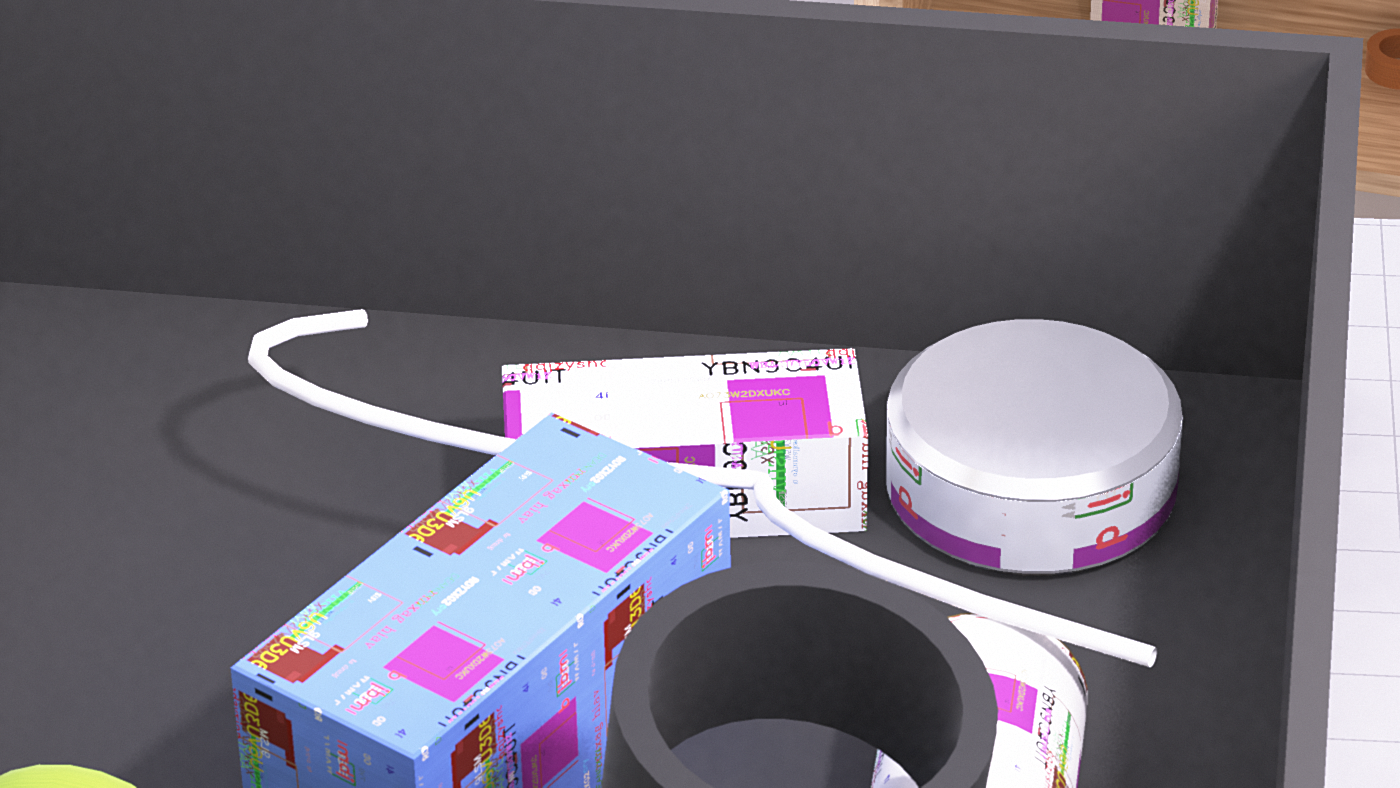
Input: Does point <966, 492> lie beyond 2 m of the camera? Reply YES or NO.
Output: NO
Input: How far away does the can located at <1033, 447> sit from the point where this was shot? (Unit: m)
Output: around 1.25 m
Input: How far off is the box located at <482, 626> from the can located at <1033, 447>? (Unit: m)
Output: around 0.19 m
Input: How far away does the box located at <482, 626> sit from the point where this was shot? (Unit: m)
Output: around 1.14 m
